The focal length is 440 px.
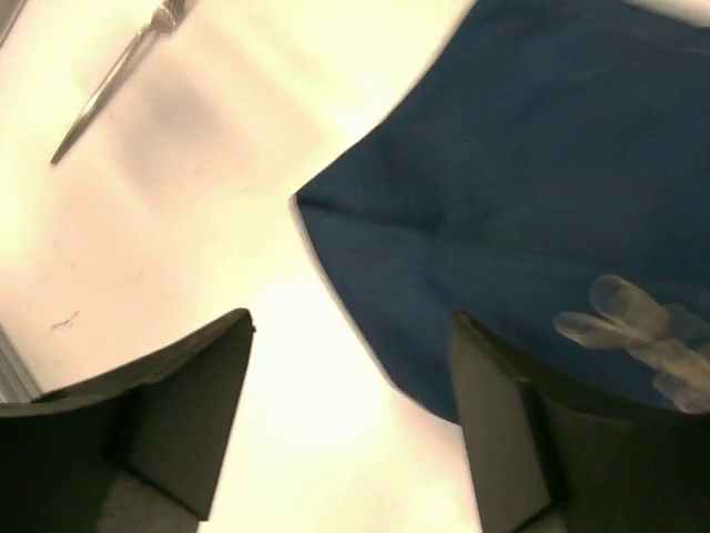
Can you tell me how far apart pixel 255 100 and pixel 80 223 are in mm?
216

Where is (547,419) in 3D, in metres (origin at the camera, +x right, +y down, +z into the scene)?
(0.029, 0.024, 0.068)

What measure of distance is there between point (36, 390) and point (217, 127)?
321 millimetres

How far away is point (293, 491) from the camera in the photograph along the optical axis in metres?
0.324

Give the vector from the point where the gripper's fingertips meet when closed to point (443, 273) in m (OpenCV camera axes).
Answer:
(0.058, -0.012, 0.141)

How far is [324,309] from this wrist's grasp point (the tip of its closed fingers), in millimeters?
174

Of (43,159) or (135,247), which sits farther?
(43,159)

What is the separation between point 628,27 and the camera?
0.255 meters

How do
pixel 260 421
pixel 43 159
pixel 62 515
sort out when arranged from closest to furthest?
pixel 62 515 → pixel 260 421 → pixel 43 159

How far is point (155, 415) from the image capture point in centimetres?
8.2

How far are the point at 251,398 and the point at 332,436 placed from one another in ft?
0.239

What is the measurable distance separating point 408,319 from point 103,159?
1.065 feet

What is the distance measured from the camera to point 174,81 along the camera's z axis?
37.8cm

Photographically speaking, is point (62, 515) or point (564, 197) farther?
point (564, 197)

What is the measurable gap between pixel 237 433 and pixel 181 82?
0.981ft

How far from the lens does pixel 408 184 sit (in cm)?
30.0

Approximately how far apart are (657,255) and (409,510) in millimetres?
224

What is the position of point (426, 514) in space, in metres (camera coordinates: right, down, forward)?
(0.041, 0.169, 0.290)

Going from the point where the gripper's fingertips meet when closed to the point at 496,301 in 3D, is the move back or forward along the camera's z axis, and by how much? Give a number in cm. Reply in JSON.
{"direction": "forward", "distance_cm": 12.8}

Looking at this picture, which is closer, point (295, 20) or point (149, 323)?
point (295, 20)

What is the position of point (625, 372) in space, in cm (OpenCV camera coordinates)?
(15.0, 6.3, 24.8)

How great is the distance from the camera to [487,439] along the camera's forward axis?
0.101 meters

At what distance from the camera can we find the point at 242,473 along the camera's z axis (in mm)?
340

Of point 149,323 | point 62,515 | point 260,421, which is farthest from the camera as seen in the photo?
point 149,323

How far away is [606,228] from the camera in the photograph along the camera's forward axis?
0.255m

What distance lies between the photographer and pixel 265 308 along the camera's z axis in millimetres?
338

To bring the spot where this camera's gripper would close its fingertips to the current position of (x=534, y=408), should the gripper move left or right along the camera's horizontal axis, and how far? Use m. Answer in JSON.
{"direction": "right", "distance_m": 0.035}
